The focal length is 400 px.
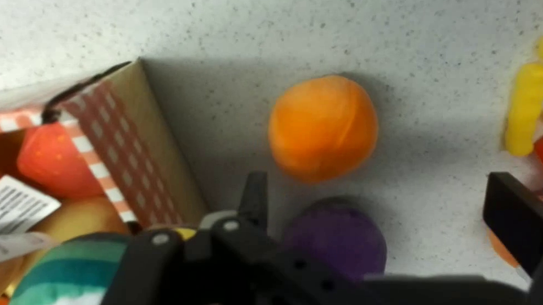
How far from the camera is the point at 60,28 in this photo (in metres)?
0.212

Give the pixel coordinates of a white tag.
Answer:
(4, 208)

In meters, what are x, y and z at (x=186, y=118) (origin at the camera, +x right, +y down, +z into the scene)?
(-0.049, -0.020, 0.237)

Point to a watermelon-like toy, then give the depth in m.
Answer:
(65, 273), 0.148 m

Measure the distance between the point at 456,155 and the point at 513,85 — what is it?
51 mm

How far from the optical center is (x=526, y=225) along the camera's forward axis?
12.7 cm

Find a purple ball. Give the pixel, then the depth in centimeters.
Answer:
[340,240], 22.6 centimeters

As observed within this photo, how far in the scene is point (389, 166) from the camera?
0.245 metres

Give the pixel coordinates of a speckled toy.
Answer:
(54, 160)

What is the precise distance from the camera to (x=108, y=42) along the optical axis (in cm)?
21.4

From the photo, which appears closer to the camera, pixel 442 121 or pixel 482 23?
pixel 482 23

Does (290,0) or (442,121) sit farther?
(442,121)

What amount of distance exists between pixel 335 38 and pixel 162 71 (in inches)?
3.73

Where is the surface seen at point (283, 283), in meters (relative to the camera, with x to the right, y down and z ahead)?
(0.003, 0.028, 0.088)

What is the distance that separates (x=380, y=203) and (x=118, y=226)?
6.26 inches

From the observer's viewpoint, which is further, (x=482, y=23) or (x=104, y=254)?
(x=482, y=23)

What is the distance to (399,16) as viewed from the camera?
19.2 cm

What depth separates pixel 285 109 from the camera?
7.62 inches

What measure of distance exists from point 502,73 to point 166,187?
0.182 metres

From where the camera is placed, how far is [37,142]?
0.185 meters

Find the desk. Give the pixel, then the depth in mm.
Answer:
(188, 9), 200 mm

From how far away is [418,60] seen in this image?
203 millimetres
